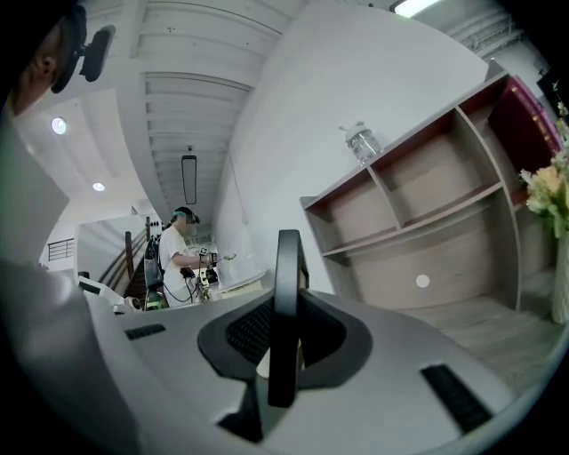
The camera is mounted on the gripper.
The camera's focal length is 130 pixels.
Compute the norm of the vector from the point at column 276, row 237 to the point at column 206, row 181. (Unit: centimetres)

Approximately 222.7 cm

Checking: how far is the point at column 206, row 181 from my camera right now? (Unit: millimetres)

Approximately 2354 mm

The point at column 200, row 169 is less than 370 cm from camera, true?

Yes

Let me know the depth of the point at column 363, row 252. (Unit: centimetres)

Approximately 51.9 cm

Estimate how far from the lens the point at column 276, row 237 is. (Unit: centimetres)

Approximately 105.5 cm

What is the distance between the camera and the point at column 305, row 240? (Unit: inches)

Approximately 31.4 in

